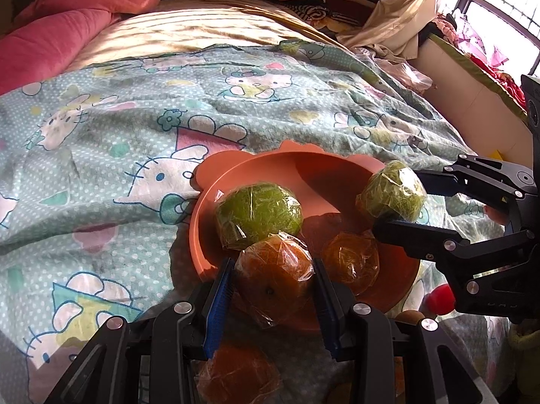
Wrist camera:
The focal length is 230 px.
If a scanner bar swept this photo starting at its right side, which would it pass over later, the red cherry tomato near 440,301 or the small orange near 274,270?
the small orange
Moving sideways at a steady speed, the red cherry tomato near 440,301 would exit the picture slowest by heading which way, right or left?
left
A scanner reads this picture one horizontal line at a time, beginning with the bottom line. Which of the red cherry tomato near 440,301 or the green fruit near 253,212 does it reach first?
the red cherry tomato
